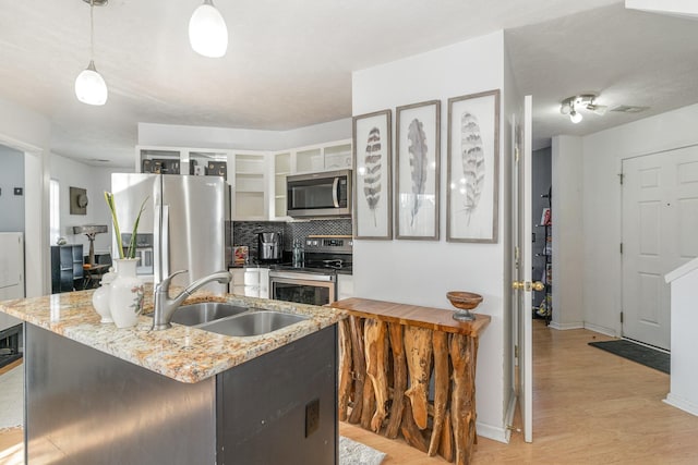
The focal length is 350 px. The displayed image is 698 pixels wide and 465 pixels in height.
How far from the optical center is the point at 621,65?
2605mm

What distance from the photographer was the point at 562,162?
14.7ft

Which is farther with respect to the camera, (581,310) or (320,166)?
(581,310)

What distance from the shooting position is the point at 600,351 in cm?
370

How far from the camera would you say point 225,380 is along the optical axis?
3.31ft

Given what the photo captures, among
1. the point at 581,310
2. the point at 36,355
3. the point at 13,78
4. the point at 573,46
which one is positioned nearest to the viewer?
the point at 36,355

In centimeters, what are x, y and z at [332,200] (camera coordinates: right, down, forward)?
(-16, -30, 337)

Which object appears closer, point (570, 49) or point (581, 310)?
point (570, 49)

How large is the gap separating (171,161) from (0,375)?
249cm

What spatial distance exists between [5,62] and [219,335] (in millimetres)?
3025

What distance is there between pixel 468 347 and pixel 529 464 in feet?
2.45

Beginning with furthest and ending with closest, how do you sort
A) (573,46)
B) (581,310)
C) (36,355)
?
(581,310) > (573,46) > (36,355)

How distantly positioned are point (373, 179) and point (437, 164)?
493mm

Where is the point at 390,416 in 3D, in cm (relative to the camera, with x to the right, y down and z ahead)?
(26, 116, 220)

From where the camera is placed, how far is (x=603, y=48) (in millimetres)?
2344

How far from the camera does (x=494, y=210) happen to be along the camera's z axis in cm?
213

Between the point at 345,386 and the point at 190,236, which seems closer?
the point at 345,386

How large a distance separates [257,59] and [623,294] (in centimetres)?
461

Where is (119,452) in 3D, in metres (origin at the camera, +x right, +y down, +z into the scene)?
(-0.82, 0.79, 1.25)

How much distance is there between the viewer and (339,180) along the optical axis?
3.30 meters

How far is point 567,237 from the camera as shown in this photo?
4.51m

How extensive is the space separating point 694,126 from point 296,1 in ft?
13.1

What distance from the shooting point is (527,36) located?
2.20 metres
